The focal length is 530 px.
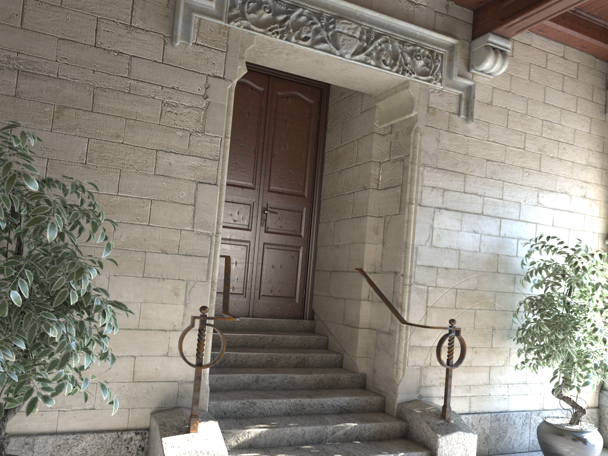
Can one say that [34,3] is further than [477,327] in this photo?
No

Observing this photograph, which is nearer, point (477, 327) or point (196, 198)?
point (196, 198)

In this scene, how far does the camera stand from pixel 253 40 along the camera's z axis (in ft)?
9.98

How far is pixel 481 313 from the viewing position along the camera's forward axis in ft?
12.4

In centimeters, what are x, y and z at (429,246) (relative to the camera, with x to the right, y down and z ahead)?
(85, -4, 358)

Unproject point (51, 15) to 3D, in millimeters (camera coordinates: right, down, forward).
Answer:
(-1242, -1167, 2587)

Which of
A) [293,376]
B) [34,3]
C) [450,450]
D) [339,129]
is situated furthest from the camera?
[339,129]

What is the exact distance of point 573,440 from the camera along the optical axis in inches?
134

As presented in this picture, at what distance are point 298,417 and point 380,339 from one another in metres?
0.84

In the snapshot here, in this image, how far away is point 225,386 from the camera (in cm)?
334

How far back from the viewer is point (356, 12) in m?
3.32

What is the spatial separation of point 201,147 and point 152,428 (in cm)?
151

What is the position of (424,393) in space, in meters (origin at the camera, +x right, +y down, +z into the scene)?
(0.81, 0.95, 3.55)

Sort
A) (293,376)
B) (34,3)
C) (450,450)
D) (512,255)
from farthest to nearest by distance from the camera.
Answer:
(512,255) > (293,376) > (450,450) > (34,3)

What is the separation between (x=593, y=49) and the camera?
4172mm

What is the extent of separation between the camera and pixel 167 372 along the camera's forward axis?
9.23ft

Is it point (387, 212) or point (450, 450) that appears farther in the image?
point (387, 212)

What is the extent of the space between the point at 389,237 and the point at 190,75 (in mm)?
1707

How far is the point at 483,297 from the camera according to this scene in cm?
378

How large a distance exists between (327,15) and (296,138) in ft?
4.42

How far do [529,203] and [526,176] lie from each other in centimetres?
21

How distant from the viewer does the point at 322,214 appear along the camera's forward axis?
448 cm

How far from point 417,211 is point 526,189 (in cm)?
103
